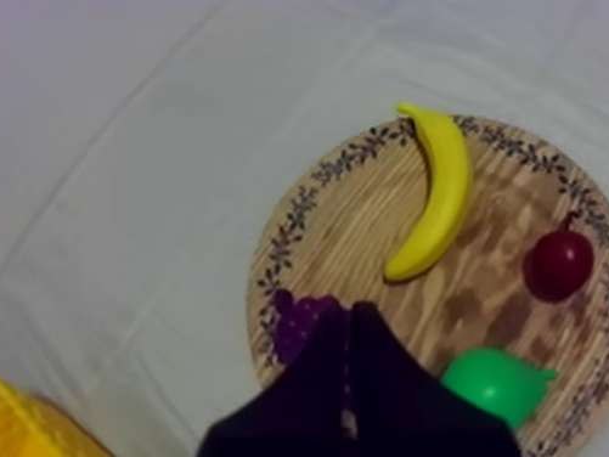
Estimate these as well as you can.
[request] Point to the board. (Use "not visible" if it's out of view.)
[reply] 339,230
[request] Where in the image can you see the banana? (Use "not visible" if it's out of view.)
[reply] 436,196
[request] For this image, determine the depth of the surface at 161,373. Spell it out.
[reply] Forty-one centimetres
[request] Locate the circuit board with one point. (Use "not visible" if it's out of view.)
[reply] not visible
